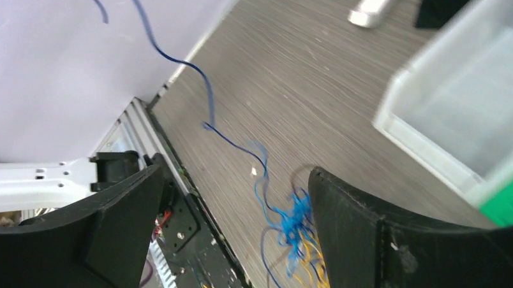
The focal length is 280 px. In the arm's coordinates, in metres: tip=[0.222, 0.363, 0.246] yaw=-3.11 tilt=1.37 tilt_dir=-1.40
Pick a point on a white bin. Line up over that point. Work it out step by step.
White bin: pixel (444, 116)
Where the gripper would land: (348, 224)
Gap right in the picture ≈ 0.122 m
Gap up in the picture ≈ 0.102 m
Picture right, in the arm's axes = (cos(yaw), sin(yaw)) = (cos(-3.11), sin(-3.11)) = (-1.000, -0.032)
Picture up, in the arm's axes = (-sin(yaw), cos(yaw)) = (0.032, -1.000)
Move = gap right * picture right + gap up * picture up = 0.122 * (-1.000, -0.032) + 0.102 * (0.032, -1.000) = (-0.119, -0.106) m
New position = tip + move = (0.222, 0.363) + (-0.119, -0.106) = (0.103, 0.257) m
Length of the move = sqrt((-0.119)^2 + (-0.106)^2) = 0.159 m
Lined up to begin with (within 0.02 m)? 0.159 >= 0.02, so no
